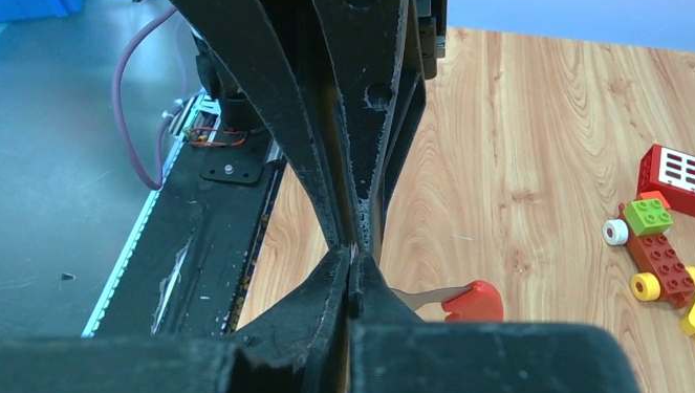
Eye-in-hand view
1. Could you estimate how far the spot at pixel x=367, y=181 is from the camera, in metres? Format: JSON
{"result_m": 0.145}
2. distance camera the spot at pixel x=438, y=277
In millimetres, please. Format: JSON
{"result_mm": 457}
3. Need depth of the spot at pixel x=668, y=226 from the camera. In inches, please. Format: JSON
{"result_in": 17.4}
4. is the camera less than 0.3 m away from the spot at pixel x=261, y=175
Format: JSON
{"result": false}
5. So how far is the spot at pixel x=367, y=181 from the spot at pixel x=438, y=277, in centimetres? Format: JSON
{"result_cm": 33.6}
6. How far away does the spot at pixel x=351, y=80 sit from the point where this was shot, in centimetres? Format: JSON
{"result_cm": 12.0}
